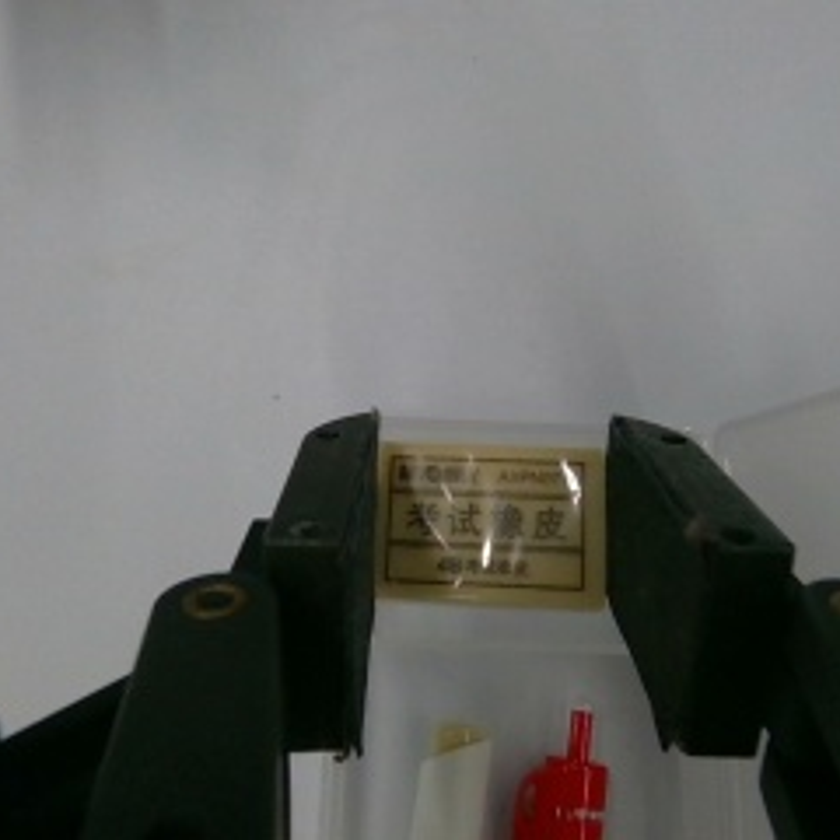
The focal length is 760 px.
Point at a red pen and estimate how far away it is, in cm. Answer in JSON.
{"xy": [575, 782], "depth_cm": 13.8}
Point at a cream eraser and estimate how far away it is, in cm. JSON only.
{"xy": [488, 533], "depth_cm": 9.7}
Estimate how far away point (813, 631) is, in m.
0.065
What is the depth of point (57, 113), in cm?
19.3
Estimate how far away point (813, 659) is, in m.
0.065
